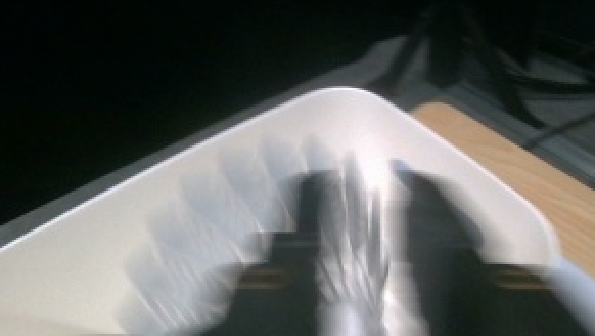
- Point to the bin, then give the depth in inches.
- x=72, y=279, 10.5 in
